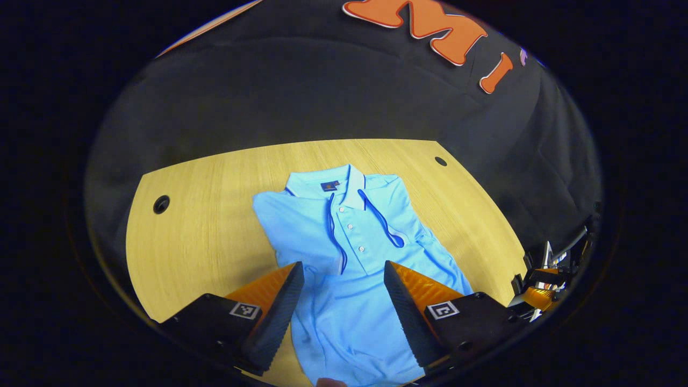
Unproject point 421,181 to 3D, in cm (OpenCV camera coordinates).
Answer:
(21.2, -5.3, 43.2)

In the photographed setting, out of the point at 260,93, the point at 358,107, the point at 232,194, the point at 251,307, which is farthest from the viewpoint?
the point at 358,107

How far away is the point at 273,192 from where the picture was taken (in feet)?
0.963

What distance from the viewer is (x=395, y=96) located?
0.341m

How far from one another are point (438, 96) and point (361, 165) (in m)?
0.347

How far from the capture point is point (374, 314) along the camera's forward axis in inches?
7.80

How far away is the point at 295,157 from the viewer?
0.383 metres

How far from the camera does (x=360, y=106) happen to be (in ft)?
1.173

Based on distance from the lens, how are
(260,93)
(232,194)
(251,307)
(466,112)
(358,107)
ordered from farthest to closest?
(466,112)
(358,107)
(232,194)
(260,93)
(251,307)

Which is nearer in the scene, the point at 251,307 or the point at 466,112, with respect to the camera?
the point at 251,307

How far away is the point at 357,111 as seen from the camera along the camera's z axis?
1.212 ft

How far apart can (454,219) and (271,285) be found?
42.5 centimetres

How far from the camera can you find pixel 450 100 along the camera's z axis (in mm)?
384

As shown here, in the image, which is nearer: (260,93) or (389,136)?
(260,93)

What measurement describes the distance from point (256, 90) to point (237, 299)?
0.340m

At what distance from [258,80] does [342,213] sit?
0.317 m

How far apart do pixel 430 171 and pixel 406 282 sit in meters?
0.464

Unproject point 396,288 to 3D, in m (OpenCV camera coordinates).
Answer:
(0.039, 0.076, 0.108)

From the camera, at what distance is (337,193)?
1.100ft

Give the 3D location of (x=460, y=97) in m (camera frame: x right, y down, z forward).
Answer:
(0.381, -0.375, 0.369)

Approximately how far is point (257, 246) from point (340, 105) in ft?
1.184

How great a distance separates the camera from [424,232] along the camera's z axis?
306 millimetres
